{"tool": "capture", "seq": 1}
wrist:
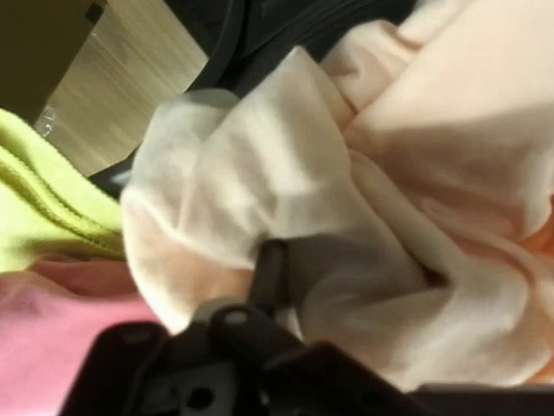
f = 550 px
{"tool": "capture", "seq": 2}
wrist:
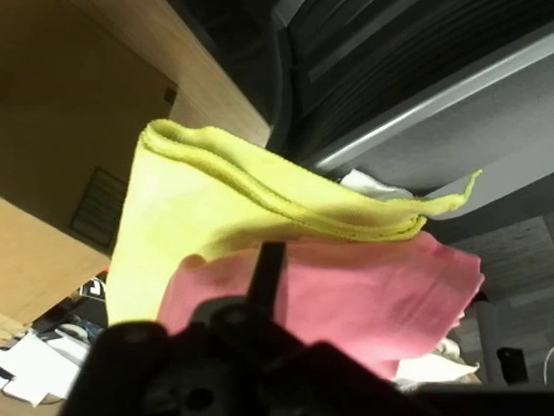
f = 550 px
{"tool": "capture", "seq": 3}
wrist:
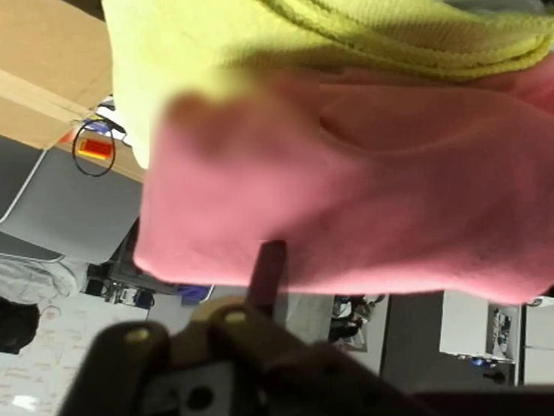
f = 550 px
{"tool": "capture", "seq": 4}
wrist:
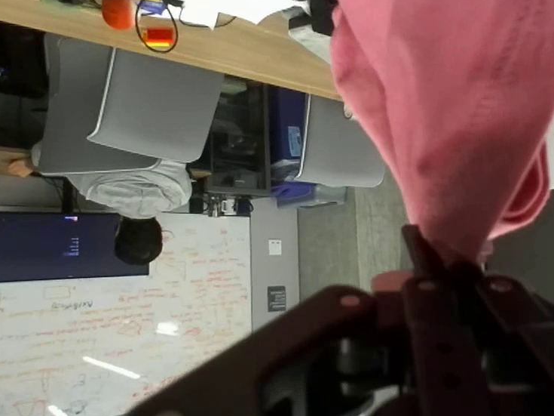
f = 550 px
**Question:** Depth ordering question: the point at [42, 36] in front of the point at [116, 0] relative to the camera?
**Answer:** Nope.

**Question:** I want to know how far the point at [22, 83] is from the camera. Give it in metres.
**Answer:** 2.699

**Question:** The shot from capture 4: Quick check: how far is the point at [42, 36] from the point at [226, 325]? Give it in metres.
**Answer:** 2.173

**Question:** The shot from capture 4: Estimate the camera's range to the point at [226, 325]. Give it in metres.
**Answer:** 3.920

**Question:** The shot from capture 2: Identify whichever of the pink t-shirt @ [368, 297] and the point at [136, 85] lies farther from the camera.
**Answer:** point at [136, 85]

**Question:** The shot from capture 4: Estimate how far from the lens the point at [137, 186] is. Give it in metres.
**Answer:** 2.187

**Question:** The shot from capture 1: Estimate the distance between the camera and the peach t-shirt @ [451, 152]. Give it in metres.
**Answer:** 0.165

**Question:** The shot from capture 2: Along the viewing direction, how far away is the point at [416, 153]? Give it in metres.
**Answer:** 0.267

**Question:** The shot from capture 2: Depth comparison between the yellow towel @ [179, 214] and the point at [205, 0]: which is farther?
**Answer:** point at [205, 0]

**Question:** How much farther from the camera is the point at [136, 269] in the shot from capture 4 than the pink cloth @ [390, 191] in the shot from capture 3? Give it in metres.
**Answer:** 3.272

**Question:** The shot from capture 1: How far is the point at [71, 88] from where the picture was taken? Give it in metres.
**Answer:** 0.730

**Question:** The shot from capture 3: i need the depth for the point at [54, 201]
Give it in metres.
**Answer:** 1.634

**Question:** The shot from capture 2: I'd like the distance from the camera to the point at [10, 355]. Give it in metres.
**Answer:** 1.158

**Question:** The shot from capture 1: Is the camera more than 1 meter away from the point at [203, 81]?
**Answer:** Nope.

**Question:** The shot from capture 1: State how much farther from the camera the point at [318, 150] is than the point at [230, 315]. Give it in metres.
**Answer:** 0.039

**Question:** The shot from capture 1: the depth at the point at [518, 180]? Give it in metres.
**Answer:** 0.161

